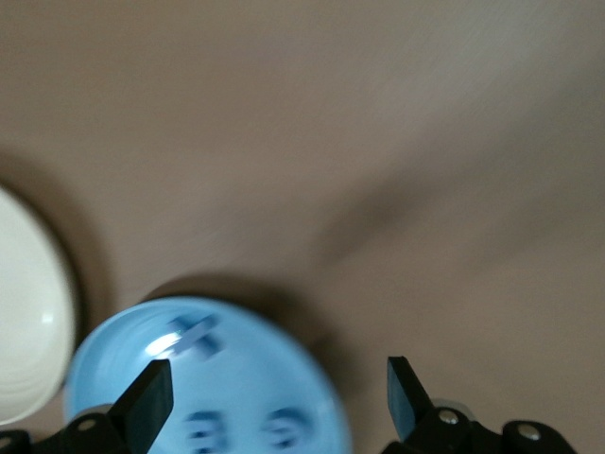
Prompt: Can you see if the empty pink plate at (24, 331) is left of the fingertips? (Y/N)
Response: Y.

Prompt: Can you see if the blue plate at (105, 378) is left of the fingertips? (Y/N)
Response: Y.

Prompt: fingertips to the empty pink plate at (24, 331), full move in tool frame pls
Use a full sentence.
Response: You'd move 208 mm to the left, 35 mm down and 119 mm forward.

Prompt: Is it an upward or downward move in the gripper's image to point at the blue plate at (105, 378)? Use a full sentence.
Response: To face the blue plate at (105, 378) head-on, the arm should shift in its camera frame down.

